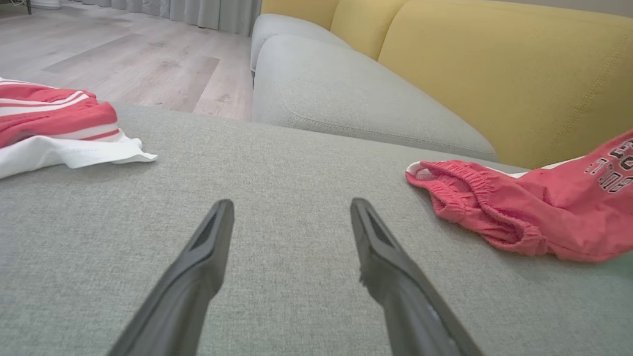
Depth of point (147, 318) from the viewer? 0.058 m.
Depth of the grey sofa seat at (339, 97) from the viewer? 0.690 m.
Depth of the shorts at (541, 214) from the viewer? 0.261 m.
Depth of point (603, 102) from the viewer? 0.643 m.
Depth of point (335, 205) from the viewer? 0.266 m.
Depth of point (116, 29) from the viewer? 2.219 m.
